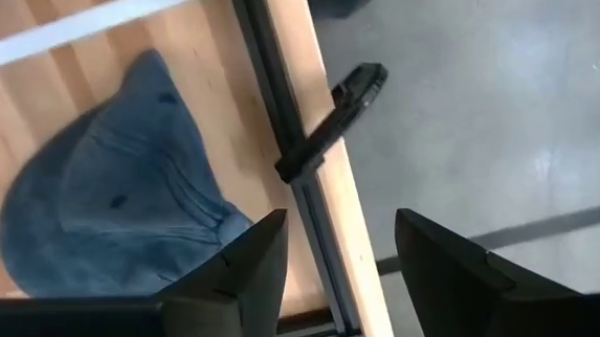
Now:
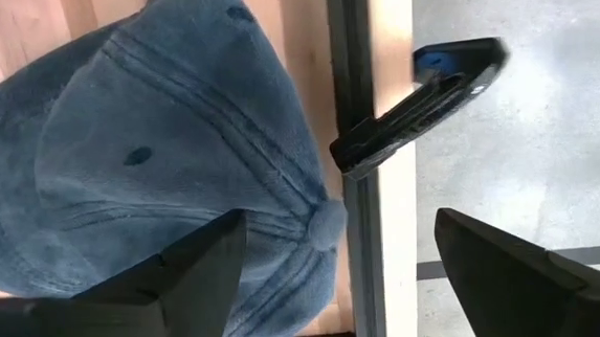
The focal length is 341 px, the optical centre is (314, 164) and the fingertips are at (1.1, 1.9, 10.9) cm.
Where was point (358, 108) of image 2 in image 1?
[289, 133]
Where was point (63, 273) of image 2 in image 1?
[93, 287]
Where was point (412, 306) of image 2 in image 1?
[376, 278]
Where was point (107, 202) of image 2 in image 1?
[109, 234]
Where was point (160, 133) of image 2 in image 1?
[130, 183]
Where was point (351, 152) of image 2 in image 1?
[288, 167]
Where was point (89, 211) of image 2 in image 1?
[100, 241]
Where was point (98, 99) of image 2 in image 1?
[90, 165]
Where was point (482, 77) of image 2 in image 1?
[368, 94]
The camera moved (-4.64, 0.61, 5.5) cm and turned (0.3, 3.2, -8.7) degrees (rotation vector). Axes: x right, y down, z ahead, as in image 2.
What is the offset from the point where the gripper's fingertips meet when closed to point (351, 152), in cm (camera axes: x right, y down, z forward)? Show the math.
In image 1: (288, 167)
Lens distortion: small
Without the rotation = (288, 167) rotated by (-0.3, -3.2, 8.7) degrees = (269, 163)
Disparity in x = 269 - 351 = -82 px
Pixels from centre = 269 - 314 = -45 px
Depth = (focal length × move right - pixels from centre × move ahead) / disparity = (341 × (-4.64) - (-45) × 5.5) / (-82) = (-1582.24 - (-247.5)) / (-82) = -1334.74 / (-82) = 16.3 cm
Right of the camera = (x - centre x) × depth / focal length = (351 - 314) × 16.3 / 341 = 1.8 cm
Down from the camera = (y - centre y) × depth / focal length = (152 - 164) × 16.3 / 341 = -0.6 cm
Offset = (right, down, depth) - fingertips = (1.8, -0.6, 16.3) - (1.1, 1.9, 10.9) = (0.7, -2.5, 5.4) cm
Is that point where the fingertips would close? no
